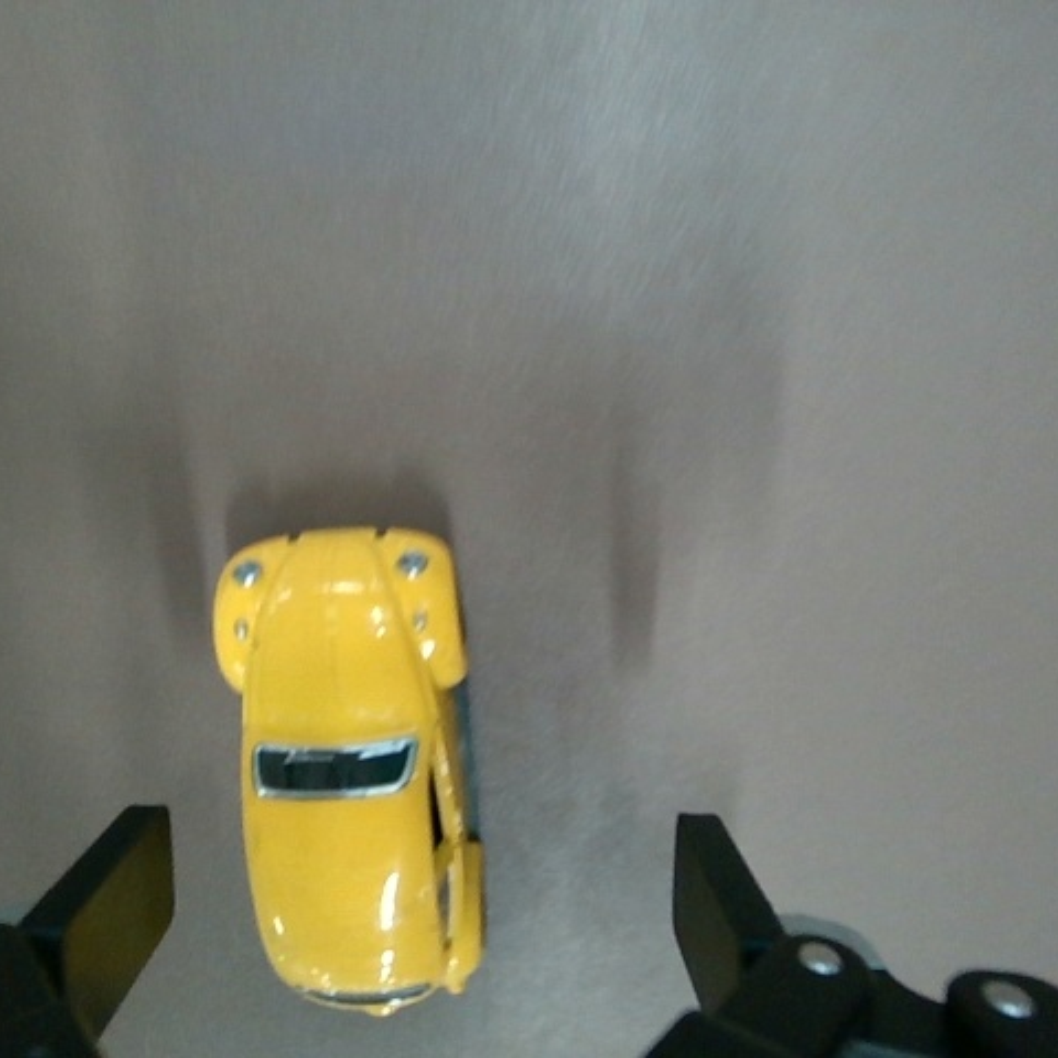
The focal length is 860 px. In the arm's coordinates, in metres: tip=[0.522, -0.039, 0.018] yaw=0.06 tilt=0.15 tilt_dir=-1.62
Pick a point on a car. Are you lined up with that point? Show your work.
Car: at (347, 759)
Where the gripper would land: (424, 861)
Offset right in the image ≈ -0.014 m
Offset up in the image ≈ 0.025 m
Image right, in the arm's axes = (cos(yaw), sin(yaw)) = (cos(0.06), sin(0.06)) = (0.998, 0.060)
Image up, in the arm's axes = (-sin(yaw), cos(yaw)) = (-0.060, 0.998)
Move = offset right × image right + offset up × image up = -0.014 × (0.998, 0.060) + 0.025 × (-0.060, 0.998) = (-0.015, 0.024) m
Goal = tip + move = (0.522, -0.039) + (-0.015, 0.024) = (0.507, -0.015) m
Distance to move = √((-0.015)² + 0.024²) = 0.028 m
Lined up (within 0.02 m)? 0.028 ≥ 0.02, so no
